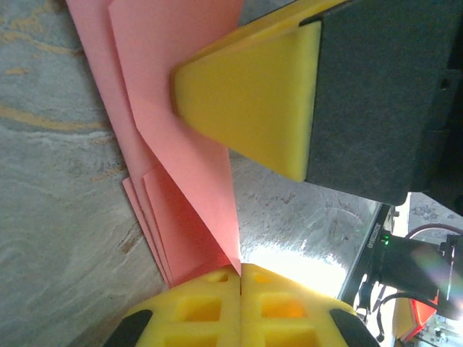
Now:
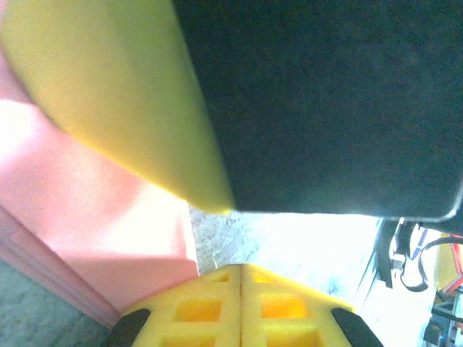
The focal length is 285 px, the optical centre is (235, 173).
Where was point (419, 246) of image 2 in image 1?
[379, 298]
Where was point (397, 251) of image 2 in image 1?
[360, 306]
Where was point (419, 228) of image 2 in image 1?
[379, 284]
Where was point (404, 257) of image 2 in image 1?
[365, 311]
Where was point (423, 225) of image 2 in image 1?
[382, 282]
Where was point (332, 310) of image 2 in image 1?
on the gripper
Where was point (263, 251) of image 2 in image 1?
hidden
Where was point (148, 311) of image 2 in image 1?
on the gripper
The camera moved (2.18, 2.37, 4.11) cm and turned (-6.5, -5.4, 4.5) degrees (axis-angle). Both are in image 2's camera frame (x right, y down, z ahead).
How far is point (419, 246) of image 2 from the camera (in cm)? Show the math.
Same point in image 1: (379, 298)
Lens distortion: small
With the camera's turn undone = (379, 298) rotated by (6.5, 5.4, -4.5) degrees = (416, 254)
Shift in y = 254 − 246 = 8 px, too small to triangulate
Depth ≈ 27.6 cm
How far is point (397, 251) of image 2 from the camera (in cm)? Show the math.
Same point in image 1: (360, 306)
Lens distortion: small
With the camera's turn undone = (360, 306) rotated by (6.5, 5.4, -4.5) degrees = (396, 263)
Shift in y = 263 − 251 = 12 px
Pixels from centre = 263 − 173 = 90 px
Depth = (focal length × move down − pixels from centre × move ahead) / shift = (285 × 2.37 − 90 × 4.11) / 12 = (675.45 − 369.9) / 12 = 305.55 / 12 = 25.5 cm
